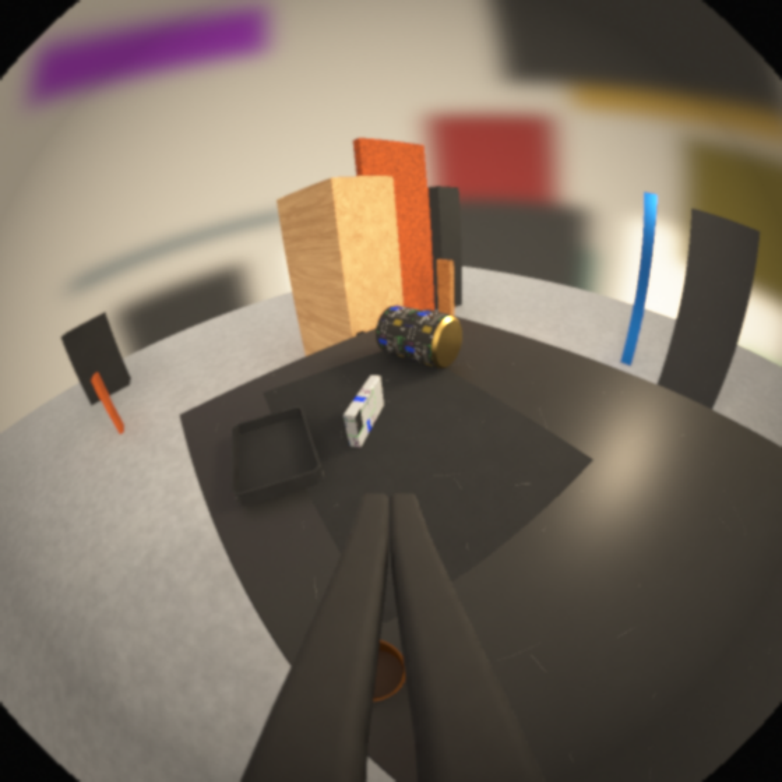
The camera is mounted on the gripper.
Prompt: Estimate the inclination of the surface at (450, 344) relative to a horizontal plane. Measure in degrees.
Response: 90

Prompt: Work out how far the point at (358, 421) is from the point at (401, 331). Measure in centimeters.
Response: 17.0

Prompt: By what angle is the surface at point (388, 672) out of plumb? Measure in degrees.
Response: 90

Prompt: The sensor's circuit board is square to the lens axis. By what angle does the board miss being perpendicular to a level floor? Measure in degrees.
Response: 32

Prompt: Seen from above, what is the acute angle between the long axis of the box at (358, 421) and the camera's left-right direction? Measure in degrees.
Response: 73

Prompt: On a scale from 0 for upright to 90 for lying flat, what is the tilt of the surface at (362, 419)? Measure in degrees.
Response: 0

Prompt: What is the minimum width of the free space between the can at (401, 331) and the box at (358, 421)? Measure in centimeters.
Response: 8.4

